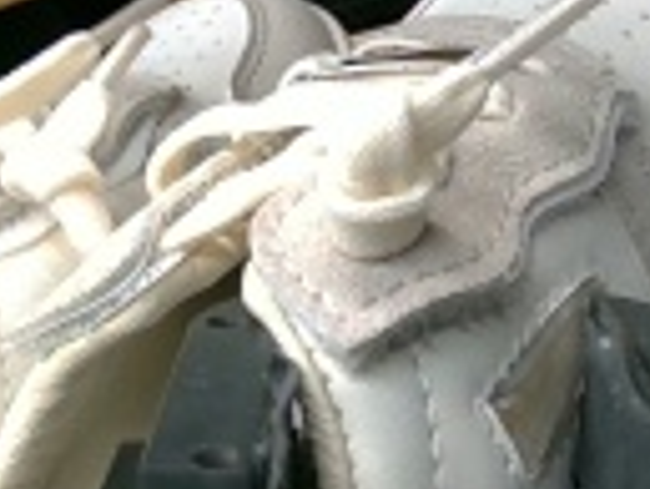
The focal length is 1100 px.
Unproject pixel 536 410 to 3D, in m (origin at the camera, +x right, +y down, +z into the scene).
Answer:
(0.020, 0.015, 0.100)

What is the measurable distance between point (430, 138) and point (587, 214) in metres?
0.031

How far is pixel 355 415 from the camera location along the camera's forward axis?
91mm

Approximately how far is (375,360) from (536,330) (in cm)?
2.1

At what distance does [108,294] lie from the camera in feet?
0.440

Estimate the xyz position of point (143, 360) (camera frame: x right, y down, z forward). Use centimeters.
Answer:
(-2.2, 1.4, 13.4)

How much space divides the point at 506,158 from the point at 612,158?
0.027m

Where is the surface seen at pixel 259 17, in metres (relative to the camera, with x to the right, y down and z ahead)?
(-0.011, -0.040, 0.198)

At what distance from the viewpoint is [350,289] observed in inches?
3.78

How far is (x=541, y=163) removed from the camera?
0.127 m

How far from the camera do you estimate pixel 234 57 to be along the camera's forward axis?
0.629ft

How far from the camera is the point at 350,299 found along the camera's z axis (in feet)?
0.311

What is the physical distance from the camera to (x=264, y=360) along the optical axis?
9.1 centimetres

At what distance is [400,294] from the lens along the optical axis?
9.5cm

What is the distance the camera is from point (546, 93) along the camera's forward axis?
5.83 inches
